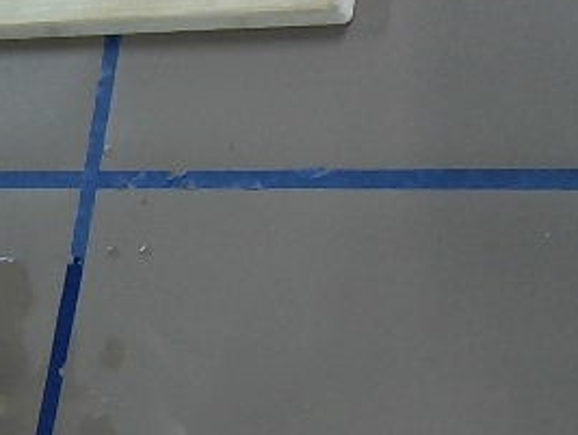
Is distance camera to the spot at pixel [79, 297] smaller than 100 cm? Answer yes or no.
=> yes
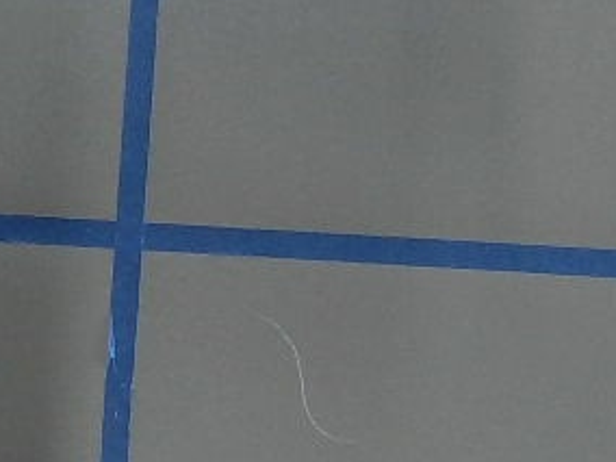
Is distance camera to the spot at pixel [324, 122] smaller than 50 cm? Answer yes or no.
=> yes
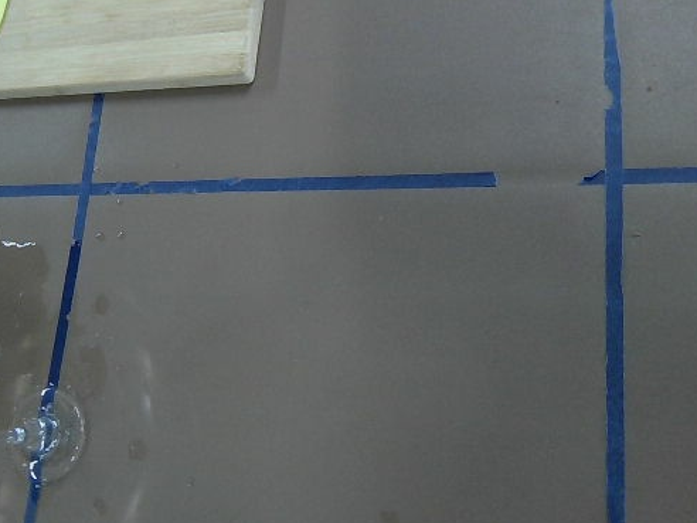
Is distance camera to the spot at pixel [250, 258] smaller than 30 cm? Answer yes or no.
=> no
